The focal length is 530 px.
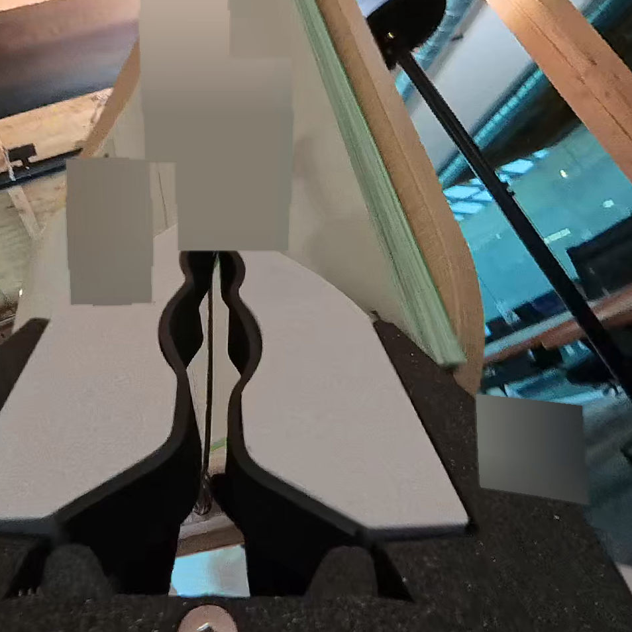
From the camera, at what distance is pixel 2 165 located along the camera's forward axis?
3.218 metres

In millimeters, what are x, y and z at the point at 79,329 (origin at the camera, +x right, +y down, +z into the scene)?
(-41, 2, 86)

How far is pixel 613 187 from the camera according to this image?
4.246 m

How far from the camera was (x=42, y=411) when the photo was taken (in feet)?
0.236

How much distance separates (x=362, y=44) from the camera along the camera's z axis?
0.451 ft

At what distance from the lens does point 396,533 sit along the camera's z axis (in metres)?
0.068

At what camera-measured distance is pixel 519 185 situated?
4.971m

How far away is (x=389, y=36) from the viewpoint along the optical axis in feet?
6.171

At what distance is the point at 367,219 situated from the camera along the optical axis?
4.82 inches

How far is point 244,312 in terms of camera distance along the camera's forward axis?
9.7cm
